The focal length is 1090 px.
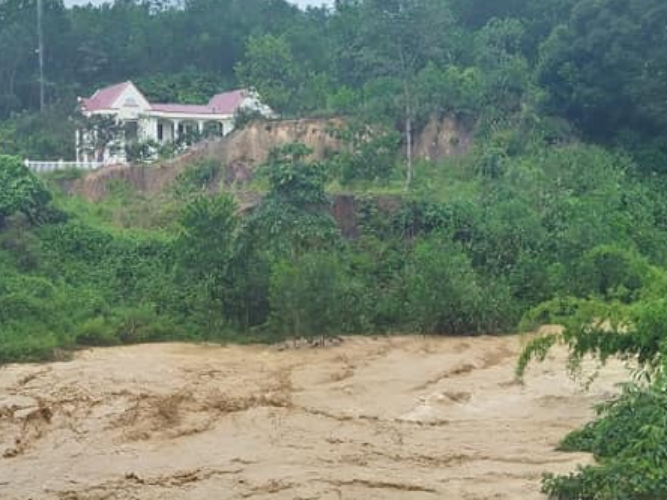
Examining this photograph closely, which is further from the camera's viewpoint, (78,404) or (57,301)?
(57,301)

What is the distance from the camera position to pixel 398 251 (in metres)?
27.7

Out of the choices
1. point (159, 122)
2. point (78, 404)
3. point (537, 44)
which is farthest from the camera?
point (159, 122)

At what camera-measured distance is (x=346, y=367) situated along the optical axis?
1933cm

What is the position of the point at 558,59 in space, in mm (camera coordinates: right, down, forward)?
(7368, -6288, 38036)

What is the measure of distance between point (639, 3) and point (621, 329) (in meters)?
24.7

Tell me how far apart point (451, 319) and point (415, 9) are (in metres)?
24.0

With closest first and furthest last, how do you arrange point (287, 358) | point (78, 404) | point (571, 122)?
point (78, 404) → point (287, 358) → point (571, 122)

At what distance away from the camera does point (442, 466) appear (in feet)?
40.3

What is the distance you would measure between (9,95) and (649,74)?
39955 mm

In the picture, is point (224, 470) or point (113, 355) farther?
point (113, 355)

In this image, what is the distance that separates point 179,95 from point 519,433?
50.9 meters

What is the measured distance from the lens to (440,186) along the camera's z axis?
33.6 meters

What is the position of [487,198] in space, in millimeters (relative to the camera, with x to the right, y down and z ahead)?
(4266, -1400, 31585)

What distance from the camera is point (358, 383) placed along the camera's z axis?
17.8 metres

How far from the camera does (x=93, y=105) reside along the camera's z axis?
5660 cm

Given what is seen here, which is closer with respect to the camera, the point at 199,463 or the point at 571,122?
the point at 199,463

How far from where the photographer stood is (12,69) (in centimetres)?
6414

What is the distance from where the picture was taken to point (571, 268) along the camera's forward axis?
26.3 meters

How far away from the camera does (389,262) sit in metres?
26.9

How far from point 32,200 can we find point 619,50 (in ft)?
62.1

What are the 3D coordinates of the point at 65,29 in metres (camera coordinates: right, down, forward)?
(-16.52, -13.59, 66.93)

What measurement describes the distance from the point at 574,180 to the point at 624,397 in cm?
2197
